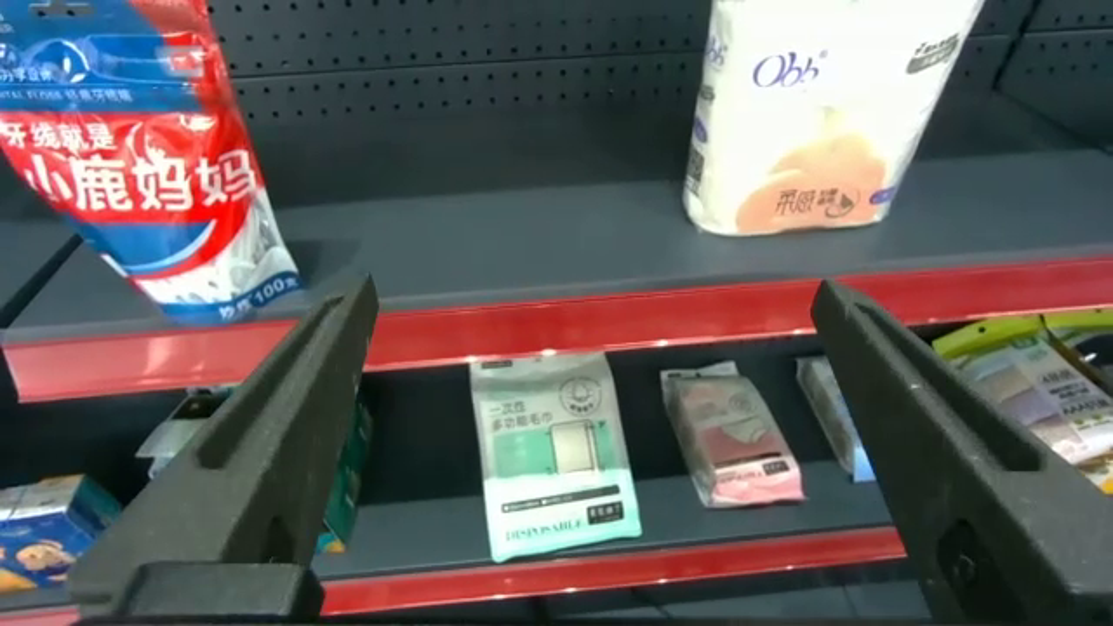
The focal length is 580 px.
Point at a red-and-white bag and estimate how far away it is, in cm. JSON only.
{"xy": [150, 166], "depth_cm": 32.2}
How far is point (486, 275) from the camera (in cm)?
40.9
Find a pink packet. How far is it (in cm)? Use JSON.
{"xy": [731, 433], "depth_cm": 73.2}
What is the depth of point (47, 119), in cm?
31.6
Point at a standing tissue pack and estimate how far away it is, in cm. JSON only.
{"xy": [818, 113], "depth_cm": 36.3}
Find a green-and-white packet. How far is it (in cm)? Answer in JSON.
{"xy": [555, 447], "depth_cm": 69.3}
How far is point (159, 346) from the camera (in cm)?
39.5
